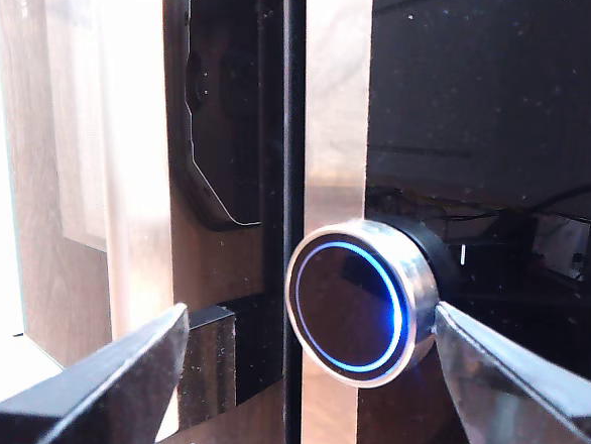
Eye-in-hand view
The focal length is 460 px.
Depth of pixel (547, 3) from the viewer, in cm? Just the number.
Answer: 10.7
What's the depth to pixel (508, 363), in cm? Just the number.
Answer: 9.4
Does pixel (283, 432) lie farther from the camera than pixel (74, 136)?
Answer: no
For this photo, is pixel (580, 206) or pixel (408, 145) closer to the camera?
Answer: pixel (580, 206)
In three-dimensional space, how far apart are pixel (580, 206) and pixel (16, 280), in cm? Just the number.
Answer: 47.1
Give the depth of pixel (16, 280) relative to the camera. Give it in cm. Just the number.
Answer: 43.9
